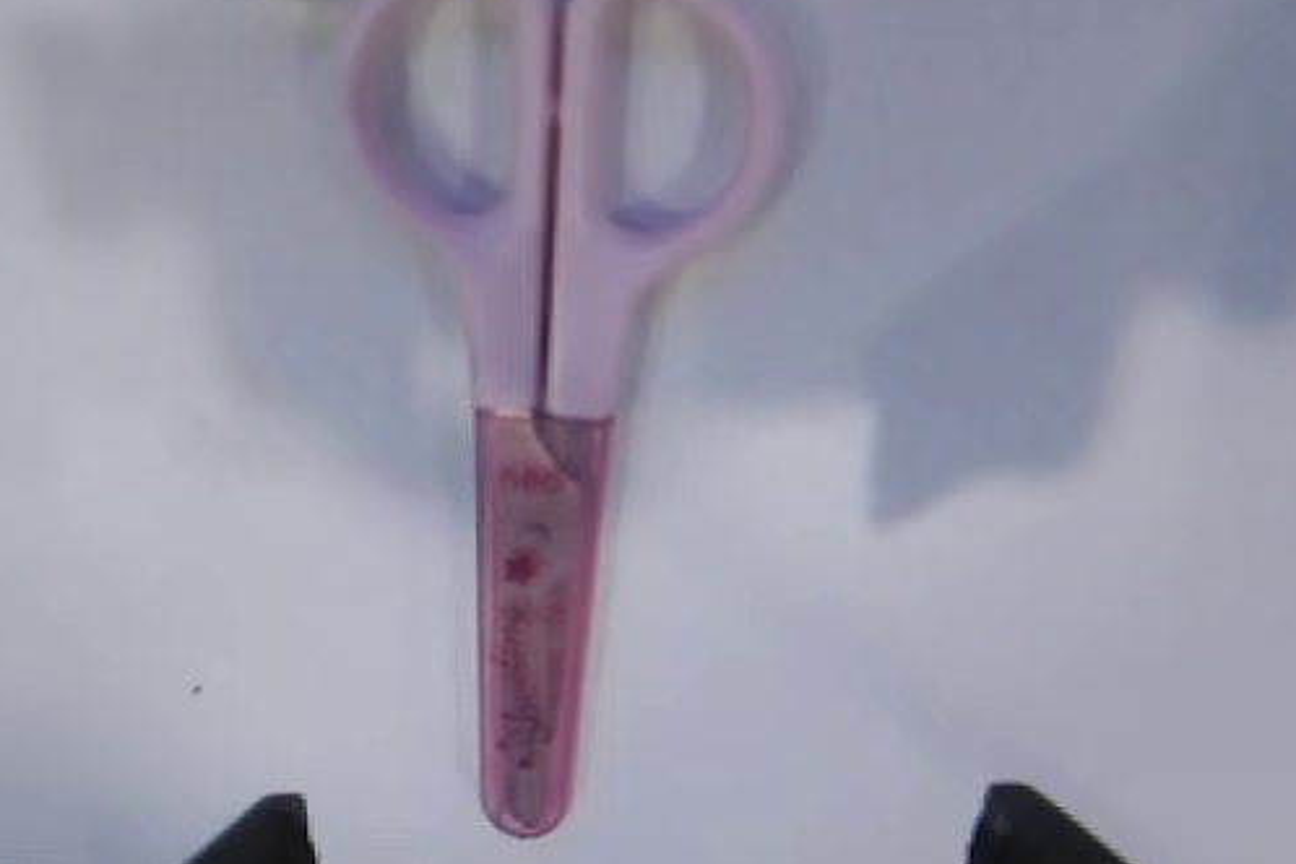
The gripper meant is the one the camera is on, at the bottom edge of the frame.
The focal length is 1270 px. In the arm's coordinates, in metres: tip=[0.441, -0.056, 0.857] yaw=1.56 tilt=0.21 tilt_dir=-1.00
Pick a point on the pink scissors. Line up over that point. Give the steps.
Pink scissors: at (547, 376)
Going straight down, the gripper lands at: (708, 504)
Gap right in the picture ~ -0.021 m
Gap up in the picture ~ 0.020 m
Picture right, in the arm's axes = (cos(yaw), sin(yaw)) = (cos(1.56), sin(1.56)) = (0.011, 1.000)
Picture up, in the arm's axes = (-sin(yaw), cos(yaw)) = (-1.000, 0.011)
Move = gap right * picture right + gap up * picture up = -0.021 * (0.011, 1.000) + 0.020 * (-1.000, 0.011) = (-0.020, -0.021) m
Target = tip + move = (0.441, -0.056) + (-0.020, -0.021) = (0.421, -0.077) m
Length of the move = sqrt((-0.020)**2 + (-0.021)**2) = 0.029 m
Lined up before the move (within 0.02 m)? 0.029 >= 0.02, so no
